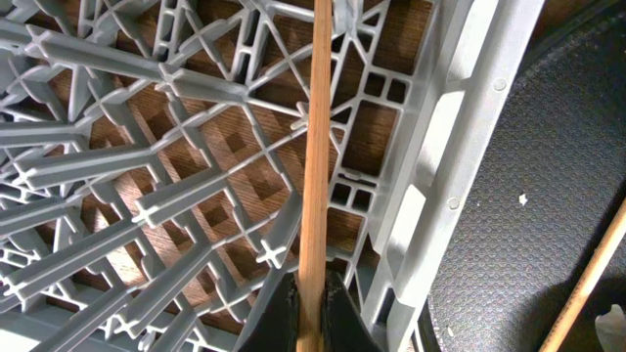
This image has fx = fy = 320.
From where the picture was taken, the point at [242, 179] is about 0.213 m away.
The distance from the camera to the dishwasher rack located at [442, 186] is 0.105 m.
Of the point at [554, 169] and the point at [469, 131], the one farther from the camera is the point at [554, 169].
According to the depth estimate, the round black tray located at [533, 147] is 0.189 m from the camera.
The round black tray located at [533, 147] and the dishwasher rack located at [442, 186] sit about 0.125 m from each other.
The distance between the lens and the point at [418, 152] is 0.133 m.
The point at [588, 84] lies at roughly 0.180 m from the camera.
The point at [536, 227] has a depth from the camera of 0.199 m.
